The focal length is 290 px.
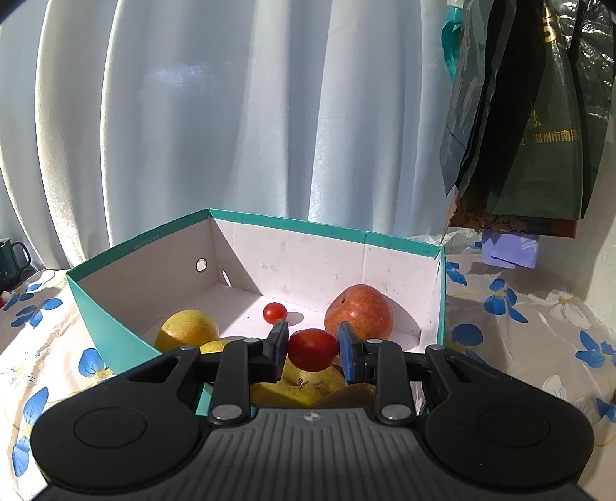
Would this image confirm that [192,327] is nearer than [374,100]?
Yes

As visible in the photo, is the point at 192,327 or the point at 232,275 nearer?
the point at 192,327

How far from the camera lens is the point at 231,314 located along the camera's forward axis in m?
0.328

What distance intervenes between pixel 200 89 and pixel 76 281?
12.31 inches

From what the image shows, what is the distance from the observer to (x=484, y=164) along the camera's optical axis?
0.268 m

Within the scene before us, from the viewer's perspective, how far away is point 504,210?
0.868ft

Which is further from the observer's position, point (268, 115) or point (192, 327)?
point (268, 115)

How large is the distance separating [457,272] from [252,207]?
35.2 centimetres

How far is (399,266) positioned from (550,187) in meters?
0.182

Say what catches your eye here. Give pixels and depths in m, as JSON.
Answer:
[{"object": "small cherry tomato", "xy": [274, 311], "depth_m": 0.305}, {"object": "red apple", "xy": [359, 313], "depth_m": 0.244}, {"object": "yellow pear", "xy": [308, 385], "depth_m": 0.167}, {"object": "teal box", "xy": [116, 328], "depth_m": 0.142}]

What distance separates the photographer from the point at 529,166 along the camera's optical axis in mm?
220

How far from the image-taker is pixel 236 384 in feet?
0.220

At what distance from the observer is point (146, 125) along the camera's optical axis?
338mm

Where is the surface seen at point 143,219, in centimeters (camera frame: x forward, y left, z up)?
(40.4, 27.2, 6.6)

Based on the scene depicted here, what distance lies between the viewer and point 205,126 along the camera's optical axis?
14.79 inches

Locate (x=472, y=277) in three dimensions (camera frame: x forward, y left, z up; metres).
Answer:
(0.409, -0.259, -0.028)

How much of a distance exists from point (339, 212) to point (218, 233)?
205 mm

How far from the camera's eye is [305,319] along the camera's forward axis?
1.059 feet
